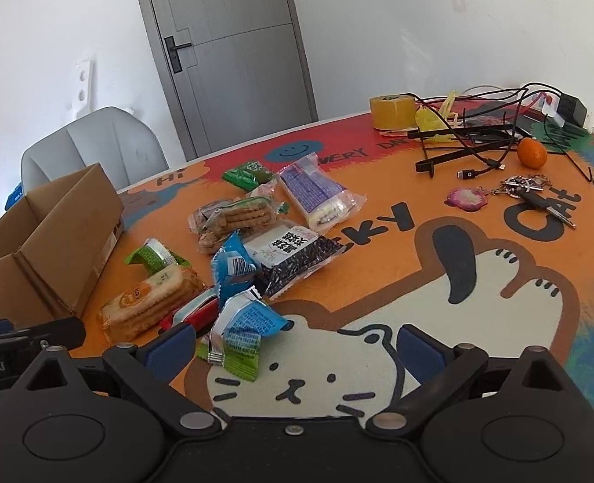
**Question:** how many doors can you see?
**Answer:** one door

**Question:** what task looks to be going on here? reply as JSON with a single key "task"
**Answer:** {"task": "probably picking up packaged snacks from the table, maybe to put in the cardboard box"}

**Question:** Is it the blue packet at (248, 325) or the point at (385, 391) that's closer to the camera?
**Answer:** the point at (385, 391)

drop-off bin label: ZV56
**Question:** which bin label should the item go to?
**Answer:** It should go to the bin labelled ZV56.

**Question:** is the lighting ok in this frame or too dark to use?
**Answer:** It's well lit, with the tabletop items clearly visible.

